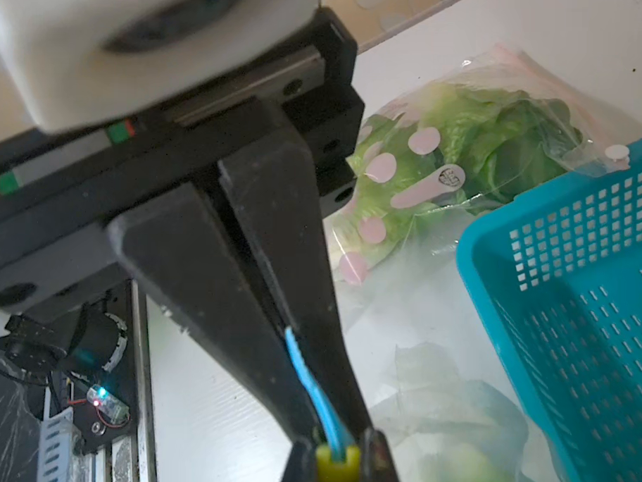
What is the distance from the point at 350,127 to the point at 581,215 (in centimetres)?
30.7

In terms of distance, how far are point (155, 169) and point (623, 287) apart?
0.423m

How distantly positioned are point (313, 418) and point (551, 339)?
0.356 metres

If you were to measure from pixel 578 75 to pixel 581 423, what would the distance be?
34.3 cm

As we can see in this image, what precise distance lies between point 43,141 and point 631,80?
0.565 meters

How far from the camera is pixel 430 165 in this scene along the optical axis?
0.382m

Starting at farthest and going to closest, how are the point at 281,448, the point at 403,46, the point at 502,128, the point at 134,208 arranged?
the point at 403,46
the point at 281,448
the point at 502,128
the point at 134,208

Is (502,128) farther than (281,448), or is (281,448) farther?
(281,448)

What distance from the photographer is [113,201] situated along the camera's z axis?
10.4cm

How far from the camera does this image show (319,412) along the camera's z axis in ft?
0.347

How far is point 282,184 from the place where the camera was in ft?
0.366

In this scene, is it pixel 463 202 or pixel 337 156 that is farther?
pixel 463 202

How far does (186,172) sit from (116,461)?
48.3 cm

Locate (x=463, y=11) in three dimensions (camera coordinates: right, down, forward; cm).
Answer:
(19.3, -28.9, 61.1)

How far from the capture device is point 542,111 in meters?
0.369

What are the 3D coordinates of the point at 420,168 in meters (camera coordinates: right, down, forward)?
(0.083, -0.057, 0.384)

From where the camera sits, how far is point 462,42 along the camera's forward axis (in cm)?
59.0

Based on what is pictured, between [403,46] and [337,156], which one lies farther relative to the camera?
[403,46]

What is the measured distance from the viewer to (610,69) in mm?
501

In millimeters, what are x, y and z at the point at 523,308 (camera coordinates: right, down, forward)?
(180, 54, 424)

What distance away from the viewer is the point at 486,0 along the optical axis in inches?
23.86

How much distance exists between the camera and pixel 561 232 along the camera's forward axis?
384 mm

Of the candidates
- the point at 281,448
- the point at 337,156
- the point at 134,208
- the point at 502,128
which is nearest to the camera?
the point at 134,208
